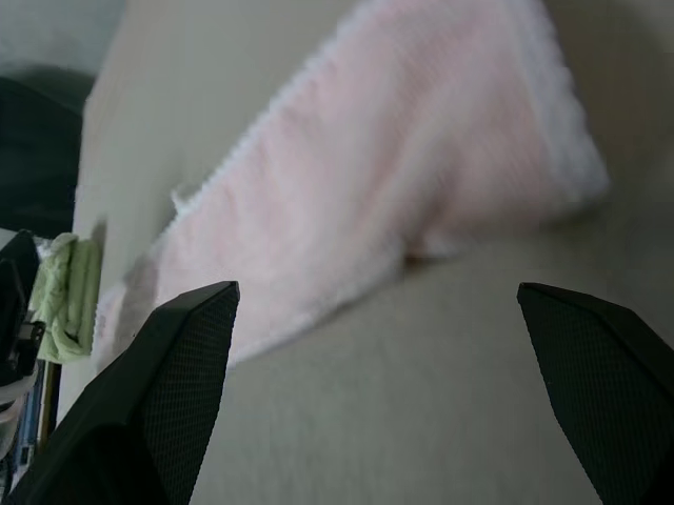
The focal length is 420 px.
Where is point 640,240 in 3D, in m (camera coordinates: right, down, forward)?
(0.079, -0.002, 0.105)

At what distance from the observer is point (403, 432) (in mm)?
152

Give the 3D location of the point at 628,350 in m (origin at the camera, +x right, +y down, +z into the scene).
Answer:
(0.048, 0.016, 0.066)

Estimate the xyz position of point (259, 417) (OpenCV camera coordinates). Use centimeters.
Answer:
(-3.7, 8.9, 22.3)

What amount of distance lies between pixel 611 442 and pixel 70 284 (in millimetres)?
639

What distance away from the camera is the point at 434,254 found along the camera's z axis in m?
0.148

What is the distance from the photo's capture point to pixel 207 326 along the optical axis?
80 millimetres

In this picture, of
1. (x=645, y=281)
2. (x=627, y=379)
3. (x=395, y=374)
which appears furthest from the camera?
(x=395, y=374)

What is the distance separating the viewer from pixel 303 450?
0.193 m

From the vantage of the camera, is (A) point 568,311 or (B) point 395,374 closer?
(A) point 568,311

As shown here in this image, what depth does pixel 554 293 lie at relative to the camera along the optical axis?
3.48 inches

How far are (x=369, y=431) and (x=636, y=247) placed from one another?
0.369 ft

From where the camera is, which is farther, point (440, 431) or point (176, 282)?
point (176, 282)

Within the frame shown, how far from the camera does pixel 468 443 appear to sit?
13.2 cm

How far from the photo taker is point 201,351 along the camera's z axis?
76 mm

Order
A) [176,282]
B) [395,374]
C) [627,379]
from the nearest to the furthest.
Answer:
[627,379] → [395,374] → [176,282]

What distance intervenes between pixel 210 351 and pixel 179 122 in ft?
1.148

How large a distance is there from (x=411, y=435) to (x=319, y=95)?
0.152 metres

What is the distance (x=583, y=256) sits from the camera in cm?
11.2

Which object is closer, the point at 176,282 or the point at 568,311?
the point at 568,311

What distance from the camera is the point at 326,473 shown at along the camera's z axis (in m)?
0.179

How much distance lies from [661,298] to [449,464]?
0.261 ft

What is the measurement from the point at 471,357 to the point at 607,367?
0.216 ft
